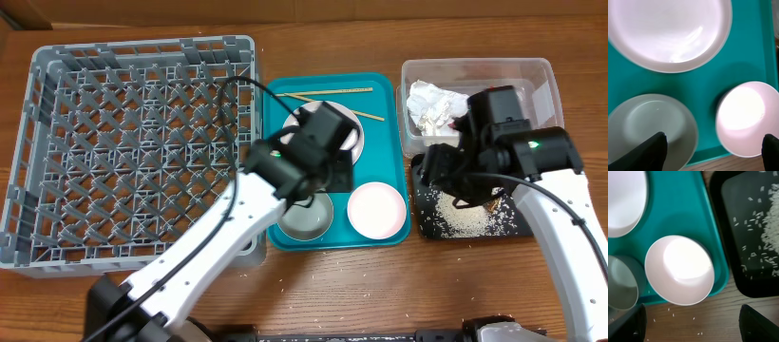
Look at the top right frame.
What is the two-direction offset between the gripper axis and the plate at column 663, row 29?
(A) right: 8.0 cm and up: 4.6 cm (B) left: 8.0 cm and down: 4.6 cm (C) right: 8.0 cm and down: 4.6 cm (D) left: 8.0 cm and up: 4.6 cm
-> (D) left: 8.0 cm and up: 4.6 cm
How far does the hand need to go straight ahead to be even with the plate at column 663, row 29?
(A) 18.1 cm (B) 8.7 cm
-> (A) 18.1 cm
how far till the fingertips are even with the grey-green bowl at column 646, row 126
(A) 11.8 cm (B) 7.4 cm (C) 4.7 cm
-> (A) 11.8 cm
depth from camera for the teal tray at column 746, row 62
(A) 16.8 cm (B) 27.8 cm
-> (B) 27.8 cm
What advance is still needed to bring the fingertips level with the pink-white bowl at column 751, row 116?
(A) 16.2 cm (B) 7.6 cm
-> (A) 16.2 cm
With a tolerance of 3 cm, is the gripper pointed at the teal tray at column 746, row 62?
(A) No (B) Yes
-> (A) No
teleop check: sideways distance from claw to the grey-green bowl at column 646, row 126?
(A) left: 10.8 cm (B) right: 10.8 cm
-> (A) left: 10.8 cm
